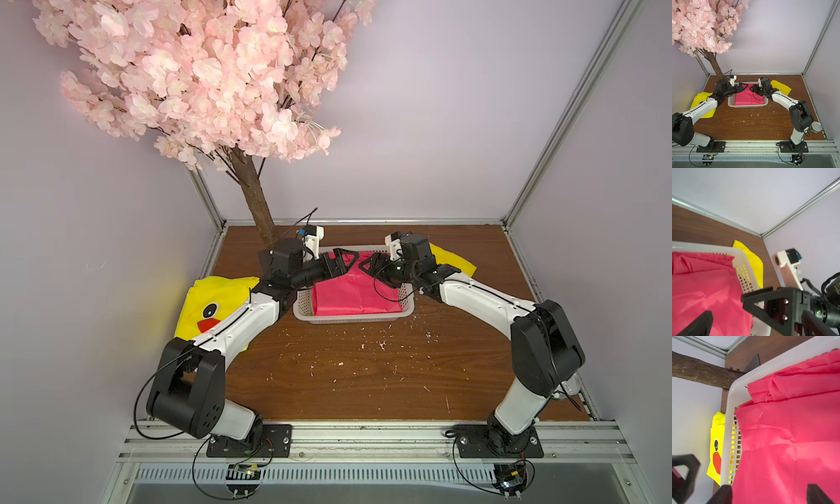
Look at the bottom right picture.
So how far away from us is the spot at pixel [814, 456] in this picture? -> Roughly 0.150 m from the viewpoint.
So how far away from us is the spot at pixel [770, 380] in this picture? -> Roughly 0.191 m from the viewpoint.
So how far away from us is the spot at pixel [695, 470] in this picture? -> Roughly 0.143 m from the viewpoint.
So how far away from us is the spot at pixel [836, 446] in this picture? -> Roughly 0.136 m from the viewpoint.
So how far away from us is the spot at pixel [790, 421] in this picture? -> Roughly 0.170 m from the viewpoint.
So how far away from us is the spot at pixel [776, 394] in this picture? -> Roughly 0.189 m from the viewpoint.
